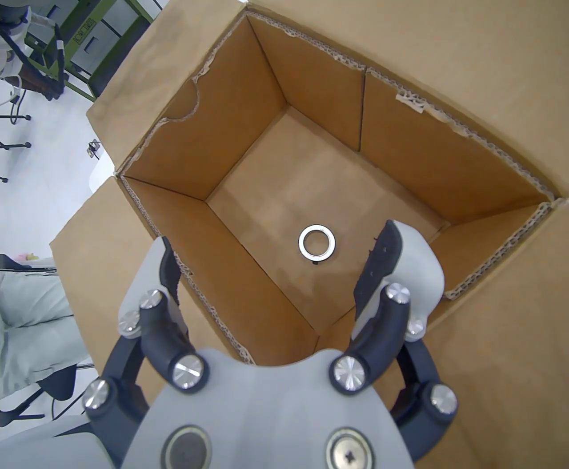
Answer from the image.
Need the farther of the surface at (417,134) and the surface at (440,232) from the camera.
the surface at (440,232)
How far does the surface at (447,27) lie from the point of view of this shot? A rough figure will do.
118 mm
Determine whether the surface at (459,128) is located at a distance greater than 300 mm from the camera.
no
